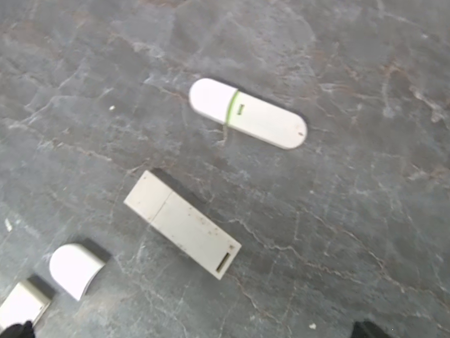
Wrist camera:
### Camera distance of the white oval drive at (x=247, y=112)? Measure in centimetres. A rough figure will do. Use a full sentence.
The white oval drive at (x=247, y=112) appears at a camera distance of 17 cm.

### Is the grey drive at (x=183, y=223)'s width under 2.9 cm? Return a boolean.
True

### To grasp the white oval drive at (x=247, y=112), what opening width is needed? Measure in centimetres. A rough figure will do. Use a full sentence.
The physical width of the white oval drive at (x=247, y=112) comes out to 2 cm.

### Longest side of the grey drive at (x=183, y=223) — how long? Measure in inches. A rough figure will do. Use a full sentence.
The estimate for the length of the grey drive at (x=183, y=223) is 2 in.

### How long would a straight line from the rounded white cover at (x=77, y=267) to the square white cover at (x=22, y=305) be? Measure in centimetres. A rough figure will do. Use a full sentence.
The distance from the rounded white cover at (x=77, y=267) to the square white cover at (x=22, y=305) is 3 cm.

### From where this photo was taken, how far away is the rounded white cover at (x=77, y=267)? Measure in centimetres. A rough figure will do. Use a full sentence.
The rounded white cover at (x=77, y=267) lies at roughly 15 cm from the camera.

